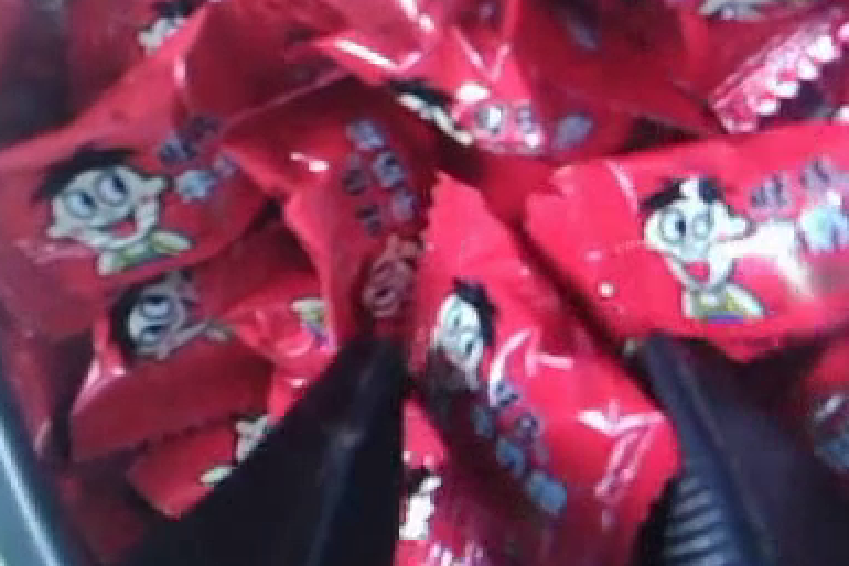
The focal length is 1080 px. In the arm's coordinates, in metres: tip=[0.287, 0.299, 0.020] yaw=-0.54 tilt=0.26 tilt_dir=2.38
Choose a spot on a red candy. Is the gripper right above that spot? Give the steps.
Red candy: pixel (539, 410)
Spot straight below the gripper: (523, 411)
Offset right in the picture ≈ 0.003 m
Offset up in the picture ≈ 0.003 m
Picture right, in the arm's axes = (cos(yaw), sin(yaw)) = (cos(-0.54), sin(-0.54)) = (0.858, -0.514)
Picture up, in the arm's axes = (-sin(yaw), cos(yaw)) = (0.514, 0.858)
Move = offset right × picture right + offset up × picture up = 0.003 × (0.858, -0.514) + 0.003 × (0.514, 0.858) = (0.004, 0.001) m
Target = tip + move = (0.287, 0.299) + (0.004, 0.001) = (0.291, 0.300) m
Distance to move = √(0.004² + 0.001²) = 0.004 m
Lined up (within 0.02 m)? 0.004 < 0.02, so yes
